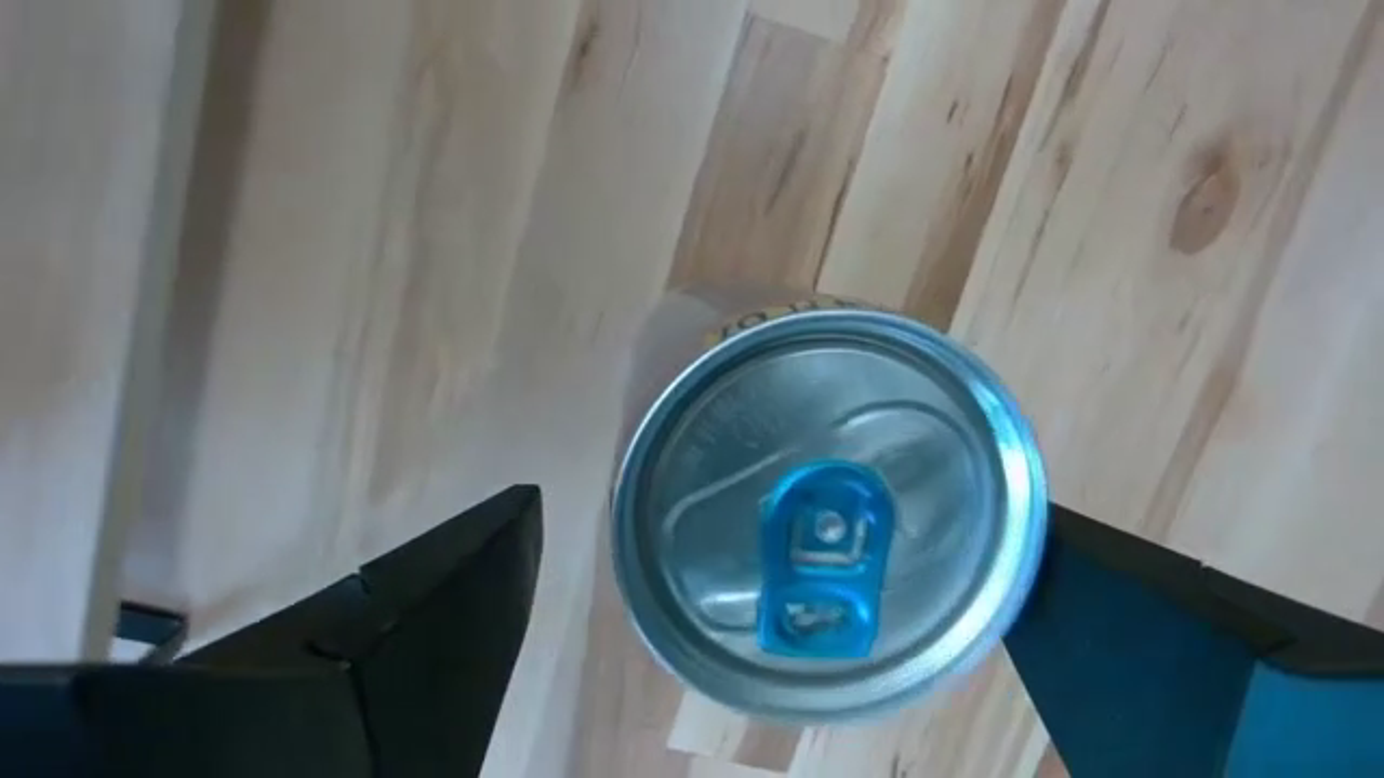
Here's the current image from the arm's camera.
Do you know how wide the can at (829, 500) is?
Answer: 4.9 cm
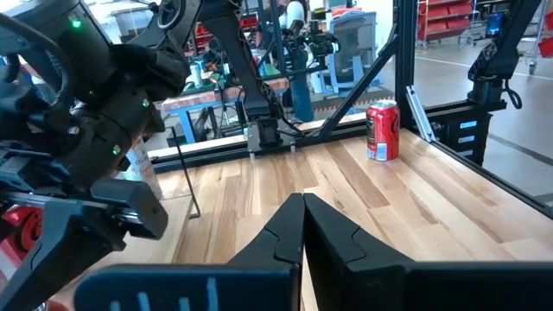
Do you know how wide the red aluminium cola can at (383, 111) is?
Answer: 6.1 cm
